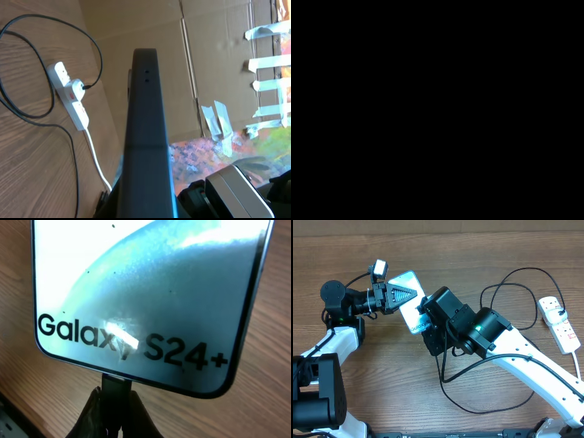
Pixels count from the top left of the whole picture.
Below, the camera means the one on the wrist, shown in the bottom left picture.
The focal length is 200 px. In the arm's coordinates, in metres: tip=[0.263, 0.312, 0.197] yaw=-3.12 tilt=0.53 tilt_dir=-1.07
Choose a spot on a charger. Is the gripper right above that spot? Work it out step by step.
Charger: at (116, 386)
Where the gripper would land: (157, 356)
Error right in the image: about 0.003 m
Error up in the image: about 0.010 m (measured in the arm's xy plane; from this camera angle, the point appears below the landing spot)
Image right, in the arm's axes = (cos(yaw), sin(yaw)) = (cos(-3.12), sin(-3.12)) = (-1.000, -0.022)
Image up, in the arm's axes = (-sin(yaw), cos(yaw)) = (0.022, -1.000)
Move = error right * image right + error up * image up = 0.003 * (-1.000, -0.022) + 0.010 * (0.022, -1.000) = (-0.003, -0.010) m
Target = tip + move = (0.263, 0.312) + (-0.003, -0.010) = (0.260, 0.302) m
Distance to move = sqrt((-0.003)^2 + (-0.010)^2) = 0.010 m
Lined up (within 0.02 m)? 0.010 < 0.02, so yes
